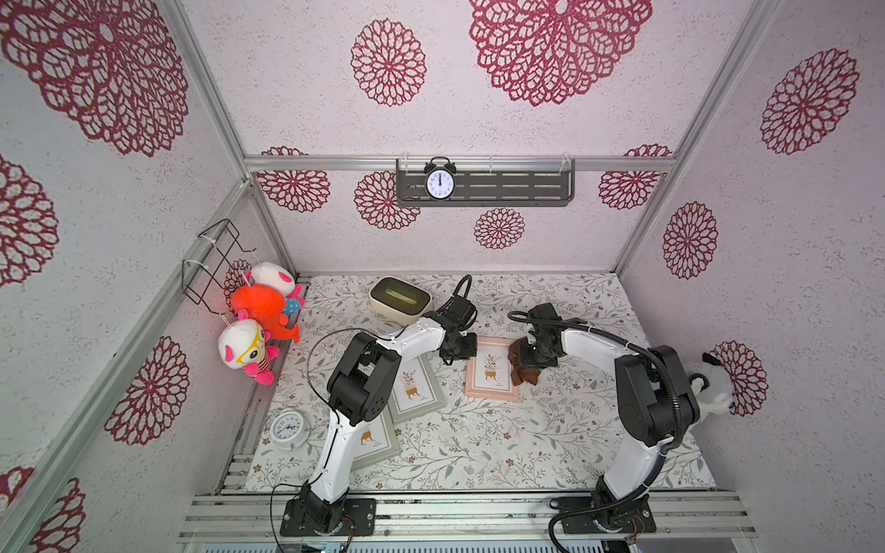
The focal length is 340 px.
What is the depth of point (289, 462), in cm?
83.2
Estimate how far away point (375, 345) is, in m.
0.600
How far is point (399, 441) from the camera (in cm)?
86.4
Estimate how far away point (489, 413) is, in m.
0.910
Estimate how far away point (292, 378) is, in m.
0.978
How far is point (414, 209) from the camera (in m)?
1.086
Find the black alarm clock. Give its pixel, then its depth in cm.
(440, 173), 90.7 cm
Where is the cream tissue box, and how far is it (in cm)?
(392, 300), 107.9 cm
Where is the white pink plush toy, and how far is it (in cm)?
(272, 275), 95.8 cm
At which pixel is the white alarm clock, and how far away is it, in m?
(290, 428), 0.848 m
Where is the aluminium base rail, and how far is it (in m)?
(705, 516), 0.771 m
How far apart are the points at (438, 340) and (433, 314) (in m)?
0.075
